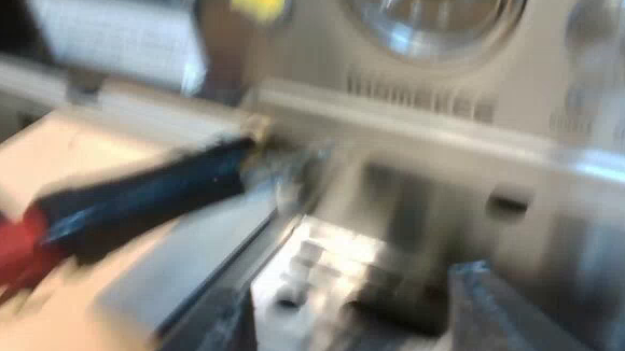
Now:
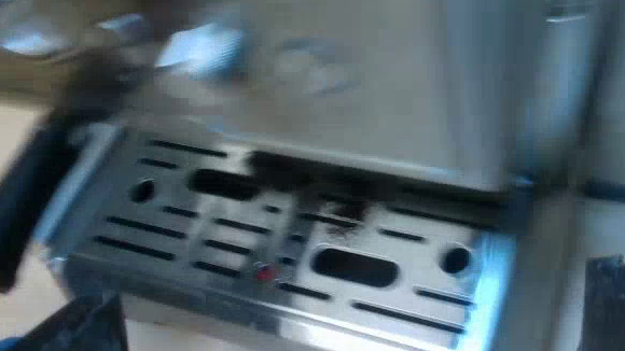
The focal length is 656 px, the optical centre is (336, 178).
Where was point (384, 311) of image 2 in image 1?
out of view
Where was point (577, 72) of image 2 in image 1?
out of view
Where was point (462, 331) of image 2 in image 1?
out of view
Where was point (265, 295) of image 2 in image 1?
out of view
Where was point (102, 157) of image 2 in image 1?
[224, 265]
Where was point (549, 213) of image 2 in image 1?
out of view
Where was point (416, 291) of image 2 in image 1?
out of view
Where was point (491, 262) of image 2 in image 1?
out of view
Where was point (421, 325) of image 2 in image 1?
out of view
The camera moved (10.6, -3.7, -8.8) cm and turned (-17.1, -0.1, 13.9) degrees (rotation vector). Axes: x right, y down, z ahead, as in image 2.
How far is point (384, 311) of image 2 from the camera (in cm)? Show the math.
Match in image 1: out of view, so can't triangulate
Depth: about 36.5 cm
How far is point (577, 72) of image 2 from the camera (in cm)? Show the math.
Match in image 1: out of view, so can't triangulate
Depth: about 30.7 cm
